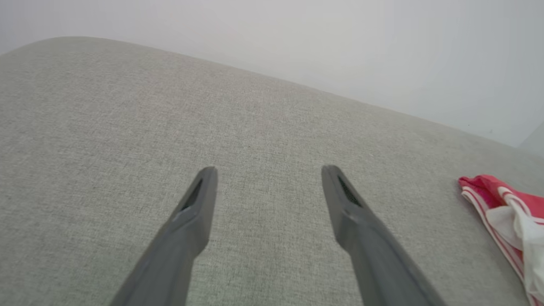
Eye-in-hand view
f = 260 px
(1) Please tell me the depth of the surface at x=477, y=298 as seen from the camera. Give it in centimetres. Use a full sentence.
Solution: The distance from the camera to the surface at x=477, y=298 is 18.2 centimetres.
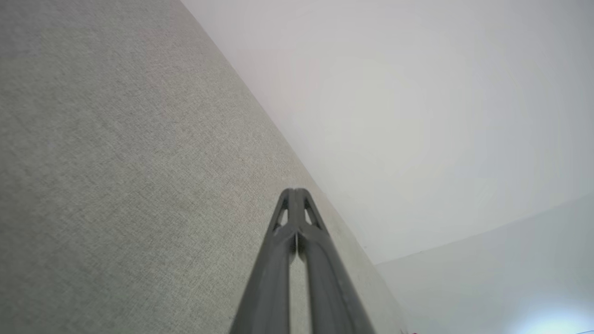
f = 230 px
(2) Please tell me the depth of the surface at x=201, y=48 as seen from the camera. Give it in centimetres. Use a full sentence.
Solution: The distance from the camera to the surface at x=201, y=48 is 33.1 centimetres.
